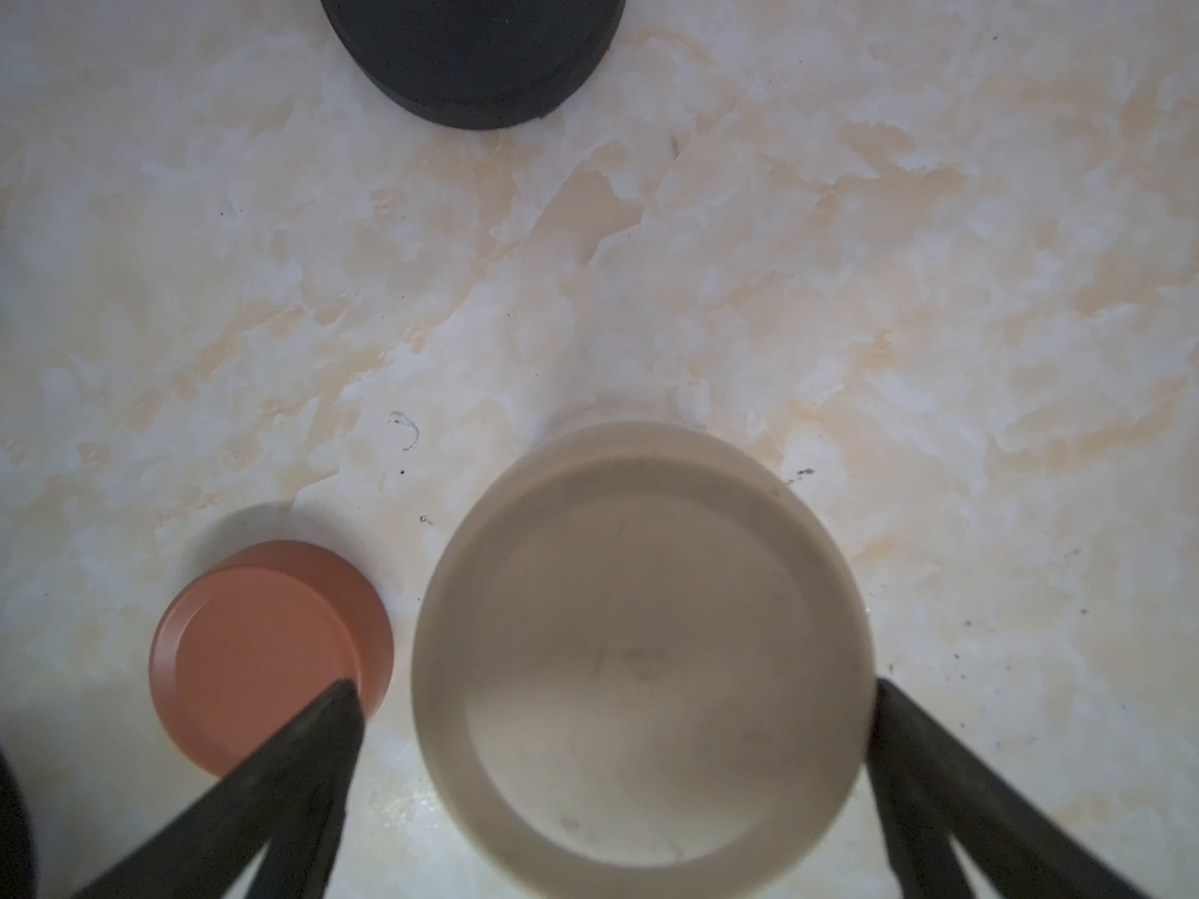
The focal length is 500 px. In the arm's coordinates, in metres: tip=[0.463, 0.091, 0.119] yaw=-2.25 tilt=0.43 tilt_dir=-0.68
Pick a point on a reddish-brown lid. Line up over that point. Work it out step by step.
Reddish-brown lid: pixel (277, 625)
Spot straight below the gripper: (611, 717)
Error right in the image ≈ -0.121 m
Error up in the image ≈ -0.018 m (as if seen from straight overhead; perspective puts the point's pixel above the landing spot)
Image right, in the arm's axes = (cos(yaw), sin(yaw)) = (cos(-2.25), sin(-2.25)) = (-0.628, -0.778)
Image up, in the arm's axes = (-sin(yaw), cos(yaw)) = (0.778, -0.628)
Move = error right * image right + error up * image up = -0.121 * (-0.628, -0.778) + (-0.018) * (0.778, -0.628) = (0.062, 0.105) m
Target = tip + move = (0.463, 0.091) + (0.062, 0.105) = (0.525, 0.196) m
Distance to move = sqrt(0.062^2 + 0.105^2) = 0.122 m
Lined up before moving (within 0.02 m)? 0.122 >= 0.02, so no
